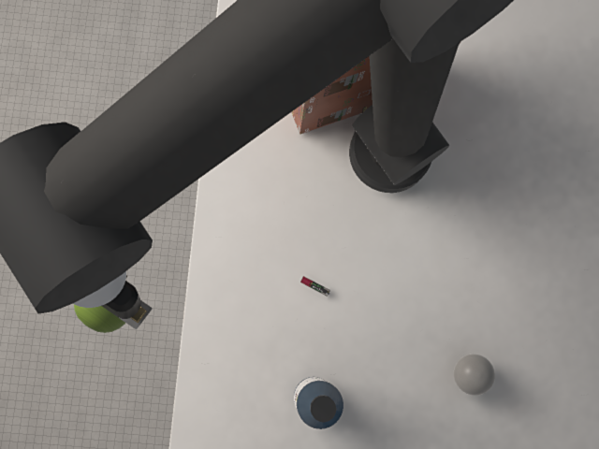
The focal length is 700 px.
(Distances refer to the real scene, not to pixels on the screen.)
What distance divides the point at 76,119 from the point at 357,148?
1.162 m

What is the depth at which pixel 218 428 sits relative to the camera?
980 millimetres

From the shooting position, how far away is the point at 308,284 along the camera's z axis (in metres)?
1.009

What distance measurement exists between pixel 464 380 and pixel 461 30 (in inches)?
26.28

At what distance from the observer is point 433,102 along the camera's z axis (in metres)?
0.652

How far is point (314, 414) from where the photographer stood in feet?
2.686

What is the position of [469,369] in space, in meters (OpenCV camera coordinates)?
(0.231, 0.197, 0.957)

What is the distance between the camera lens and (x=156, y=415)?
1810mm

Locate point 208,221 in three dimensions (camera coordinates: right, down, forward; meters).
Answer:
(-0.134, -0.005, 1.028)

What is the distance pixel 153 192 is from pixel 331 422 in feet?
1.671

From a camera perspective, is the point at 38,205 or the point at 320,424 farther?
the point at 320,424

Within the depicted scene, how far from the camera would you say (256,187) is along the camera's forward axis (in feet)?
3.410

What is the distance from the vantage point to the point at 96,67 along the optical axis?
195.9 centimetres

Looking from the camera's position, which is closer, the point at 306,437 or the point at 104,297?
the point at 104,297

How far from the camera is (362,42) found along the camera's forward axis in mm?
378

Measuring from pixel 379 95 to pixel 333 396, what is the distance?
39.4 centimetres

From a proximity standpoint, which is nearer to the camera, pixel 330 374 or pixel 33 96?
pixel 330 374

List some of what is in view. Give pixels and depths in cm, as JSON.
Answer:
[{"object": "battery", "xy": [314, 285], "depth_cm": 100.8}, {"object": "bottle", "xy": [318, 402], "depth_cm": 82.1}, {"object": "ball", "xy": [474, 374], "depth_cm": 95.2}]
